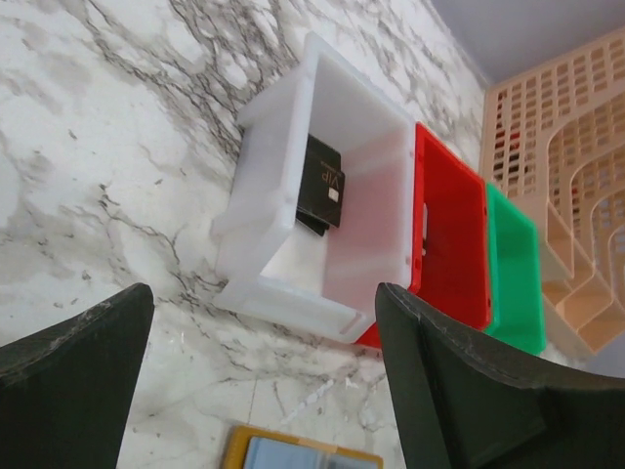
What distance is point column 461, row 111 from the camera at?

That's 24.3 inches.

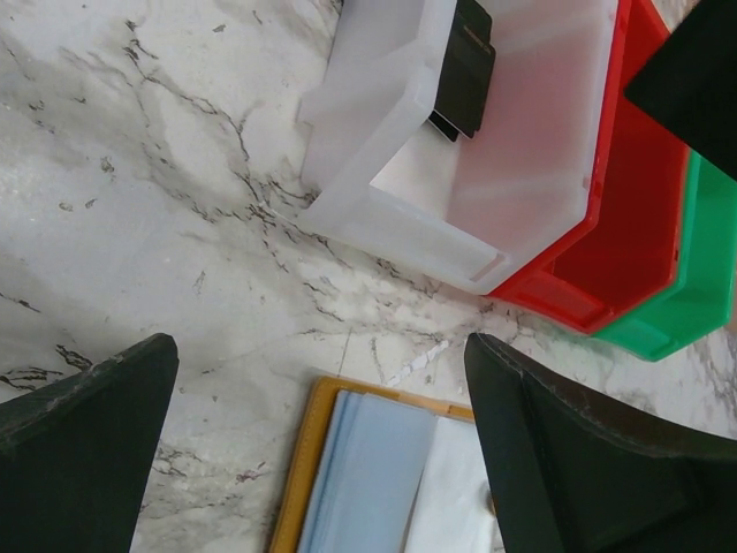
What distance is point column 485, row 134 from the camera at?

That's 11.3 inches.

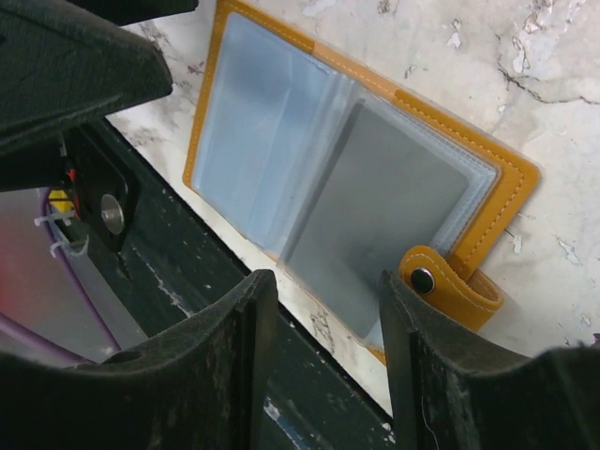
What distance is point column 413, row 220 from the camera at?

That's 5.8 inches.

